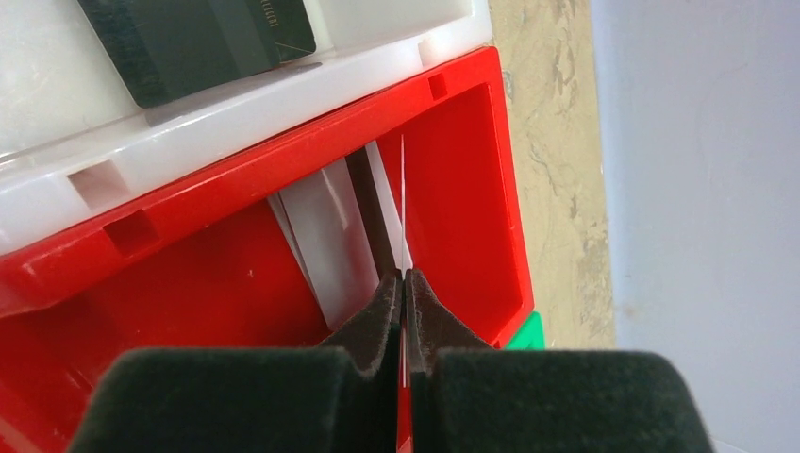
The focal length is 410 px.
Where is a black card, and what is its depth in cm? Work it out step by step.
Position in the image: (198, 38)
Opposite edges: (108, 54), (309, 54)
Size in the image = 309 - 108 = 201 px
True size ≈ 6.8 cm
Depth = focal length × true size / size in the image = 410 × 6.8 / 201 = 13.9 cm
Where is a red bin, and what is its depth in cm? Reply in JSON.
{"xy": [453, 127], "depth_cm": 16.1}
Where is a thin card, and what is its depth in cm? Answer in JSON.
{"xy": [403, 212], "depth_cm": 20.9}
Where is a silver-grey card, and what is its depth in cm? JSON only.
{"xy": [325, 236], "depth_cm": 18.9}
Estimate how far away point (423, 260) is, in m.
0.223
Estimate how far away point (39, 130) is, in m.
0.119
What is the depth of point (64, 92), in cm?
12.1
